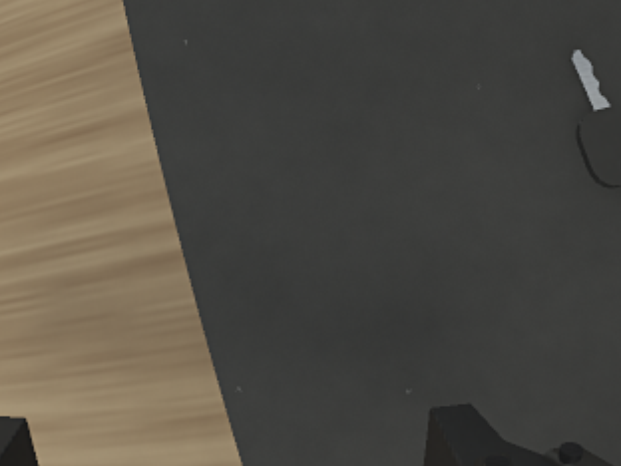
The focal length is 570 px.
- I need the actual distance from the key located at <610, 134> to the spot at <24, 411>, not the on-screen one.
A: 359mm B: 229mm
- B
- How far away does the key located at <610, 134> sit from the point where this was shot?
A: 180mm B: 356mm C: 707mm D: 1401mm
- A
- How far is the spot at <349, 62> from where the picture was taken?
A: 195mm B: 629mm C: 108mm D: 350mm
- A
- What's the camera depth reading for the spot at <24, 411>?
A: 182mm B: 106mm C: 61mm
- A
- what depth is the spot at <68, 351> at
A: 54mm B: 340mm C: 185mm D: 100mm
- C
- What is the distance between the camera and the spot at <319, 251>?
A: 184mm B: 98mm
- A
- Estimate the distance from the camera to the spot at <612, 162>.
A: 178mm B: 82mm
- A
- How far is the spot at <46, 156> from me, looking through this camera?
A: 127mm B: 309mm C: 198mm
- C
